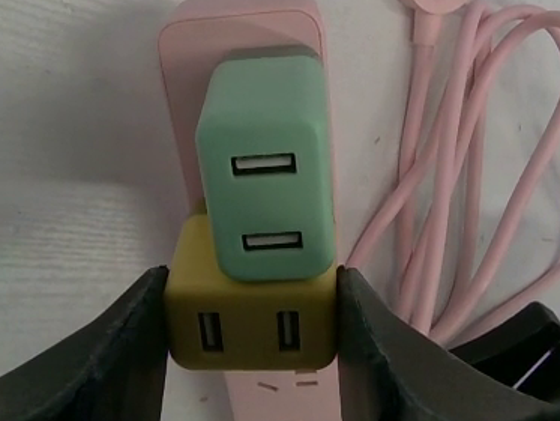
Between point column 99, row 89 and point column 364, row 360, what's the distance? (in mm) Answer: Measured point to point, point column 99, row 89 and point column 364, row 360 are 134 millimetres apart.
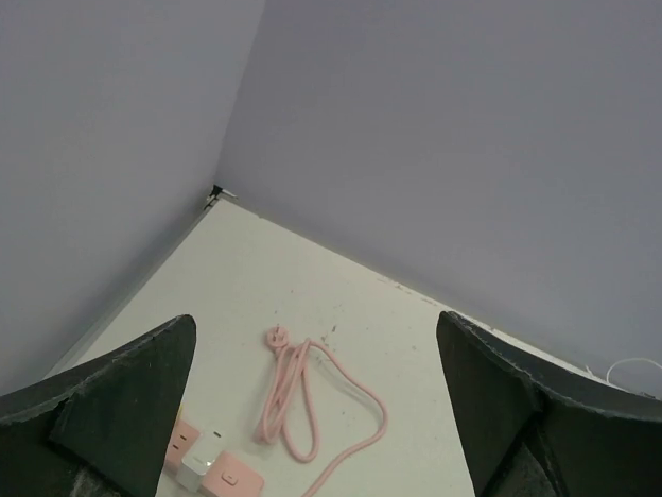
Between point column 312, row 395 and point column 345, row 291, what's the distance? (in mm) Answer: Measured point to point, point column 312, row 395 and point column 345, row 291 are 242 millimetres apart.
